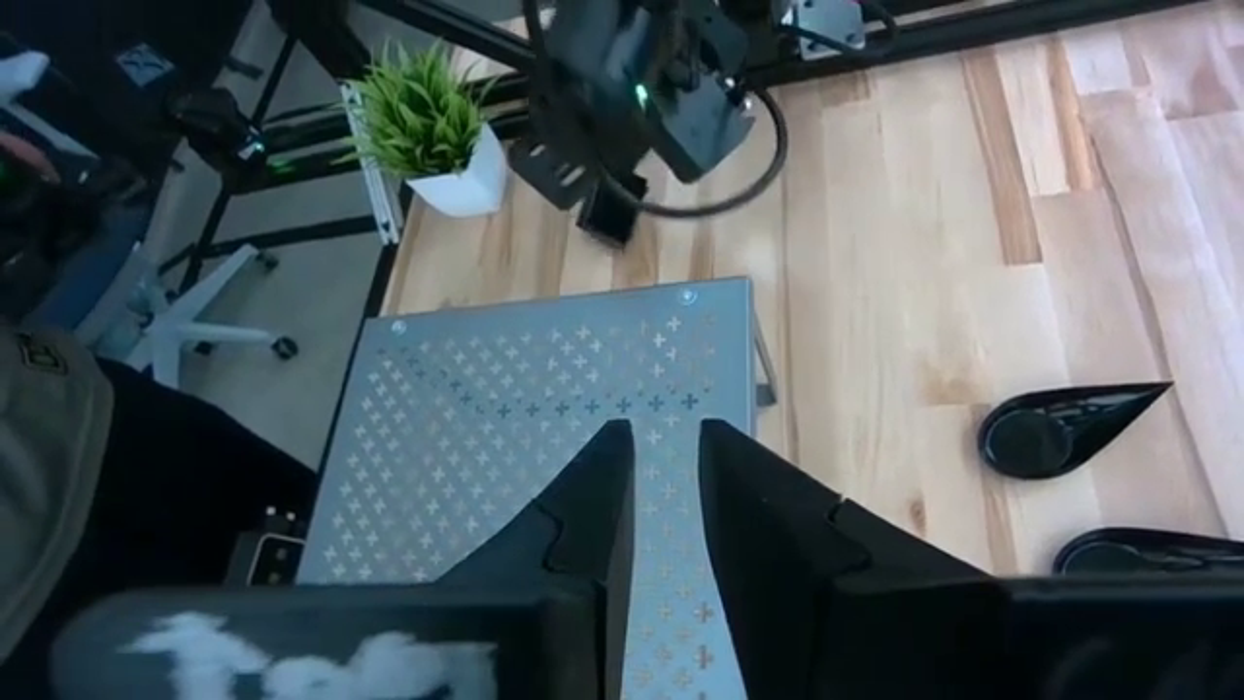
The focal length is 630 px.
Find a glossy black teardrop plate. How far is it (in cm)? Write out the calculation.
Location: (1052, 426)
Opposite edges: (1070, 387), (1081, 464)
Size in the image = sqrt((1081 - 1070)**2 + (464 - 387)**2) = 78 px
True size ~ 4.3 cm
Distance = focal length * true size / size in the image = 630 * 4.3 / 78 = 34.7 cm
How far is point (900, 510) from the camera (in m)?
0.375
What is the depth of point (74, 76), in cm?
166.6
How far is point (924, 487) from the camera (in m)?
0.376
